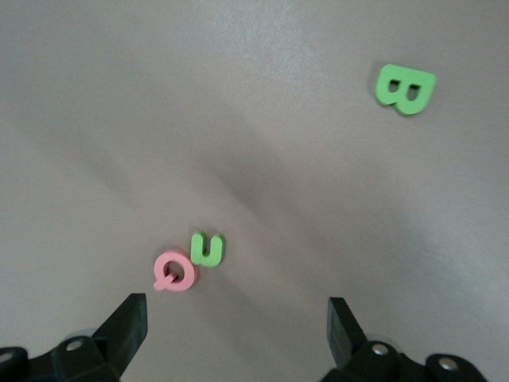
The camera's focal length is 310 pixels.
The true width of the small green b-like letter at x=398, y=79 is 3.2 cm.
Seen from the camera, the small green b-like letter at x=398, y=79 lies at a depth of 18.6 cm.
